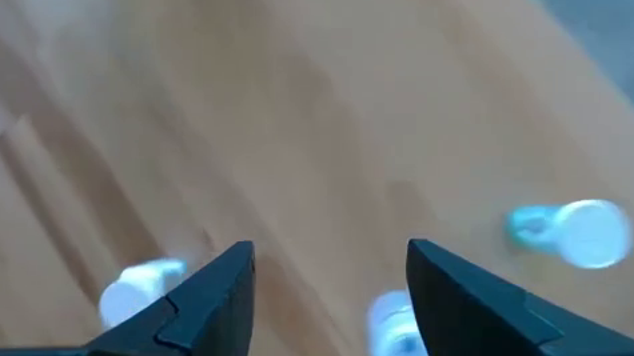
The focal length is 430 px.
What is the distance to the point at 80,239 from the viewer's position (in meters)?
0.40

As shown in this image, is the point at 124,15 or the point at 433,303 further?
the point at 124,15

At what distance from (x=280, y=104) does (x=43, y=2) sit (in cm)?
33.0

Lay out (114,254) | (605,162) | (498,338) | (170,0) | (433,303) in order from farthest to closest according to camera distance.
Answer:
(114,254) → (170,0) → (605,162) → (433,303) → (498,338)

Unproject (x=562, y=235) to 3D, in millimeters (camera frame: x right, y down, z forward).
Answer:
(96, 23, 173)

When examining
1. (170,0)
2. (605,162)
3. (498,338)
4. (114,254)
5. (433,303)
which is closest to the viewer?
(498,338)

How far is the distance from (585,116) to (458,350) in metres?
0.20

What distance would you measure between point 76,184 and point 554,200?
0.39m

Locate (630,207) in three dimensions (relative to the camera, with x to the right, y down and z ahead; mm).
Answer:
(163, 15, 230)

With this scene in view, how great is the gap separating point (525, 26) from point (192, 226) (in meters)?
0.30

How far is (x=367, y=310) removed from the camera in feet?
0.77

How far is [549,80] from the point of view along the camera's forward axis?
0.24 metres

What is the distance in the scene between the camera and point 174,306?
67mm

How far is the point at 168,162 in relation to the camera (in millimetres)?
398

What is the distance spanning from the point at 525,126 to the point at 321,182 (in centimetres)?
11.4

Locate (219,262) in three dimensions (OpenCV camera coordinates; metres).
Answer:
(-0.020, 0.017, 0.088)

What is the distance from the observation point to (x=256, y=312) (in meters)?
0.39

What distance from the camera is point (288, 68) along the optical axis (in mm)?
248

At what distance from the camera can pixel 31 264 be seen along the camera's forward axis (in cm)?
39.7

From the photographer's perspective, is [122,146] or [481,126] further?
[122,146]

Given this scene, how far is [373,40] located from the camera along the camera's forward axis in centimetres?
24.6

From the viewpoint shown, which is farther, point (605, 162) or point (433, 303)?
point (605, 162)

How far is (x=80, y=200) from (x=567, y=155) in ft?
1.30
